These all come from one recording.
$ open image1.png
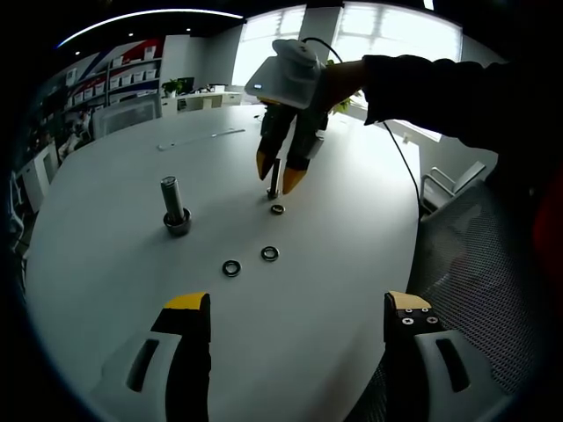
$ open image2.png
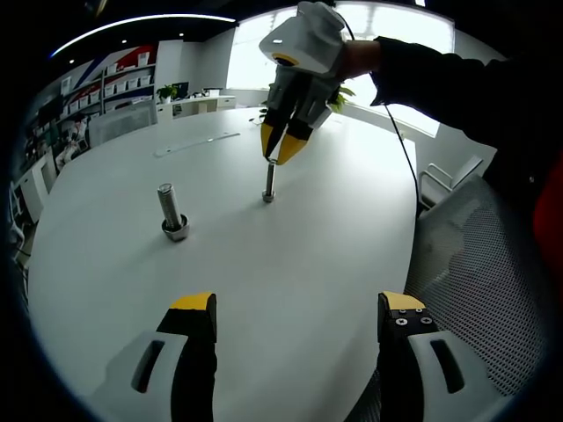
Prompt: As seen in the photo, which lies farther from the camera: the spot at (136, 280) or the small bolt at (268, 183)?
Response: the small bolt at (268, 183)

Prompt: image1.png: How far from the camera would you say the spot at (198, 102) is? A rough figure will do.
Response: 2559 millimeters

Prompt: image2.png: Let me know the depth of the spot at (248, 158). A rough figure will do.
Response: 420 millimeters

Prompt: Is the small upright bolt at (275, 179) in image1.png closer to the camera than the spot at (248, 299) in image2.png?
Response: no

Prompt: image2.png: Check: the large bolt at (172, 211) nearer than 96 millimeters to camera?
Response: no

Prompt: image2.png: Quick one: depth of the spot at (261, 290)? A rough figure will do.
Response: 169 millimeters

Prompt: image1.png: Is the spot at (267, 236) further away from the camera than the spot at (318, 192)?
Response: no

